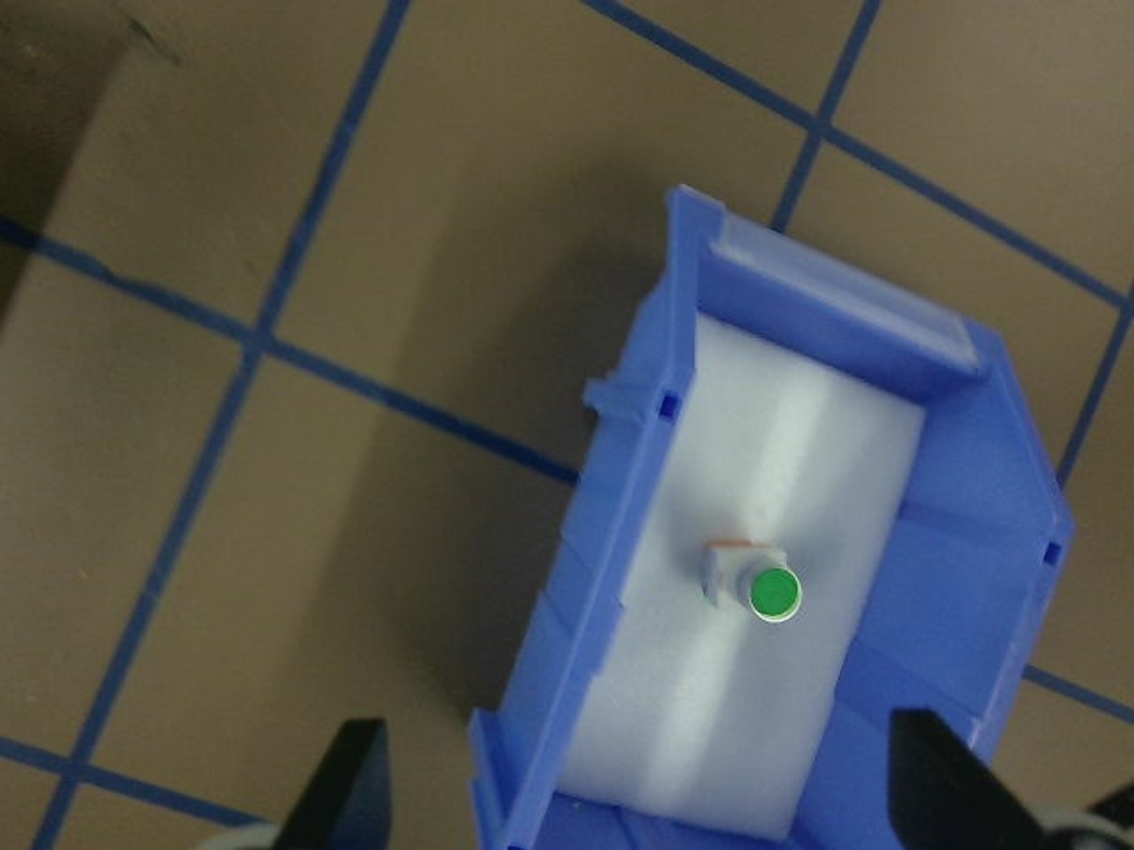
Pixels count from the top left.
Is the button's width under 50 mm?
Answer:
yep
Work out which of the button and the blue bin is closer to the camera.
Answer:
blue bin
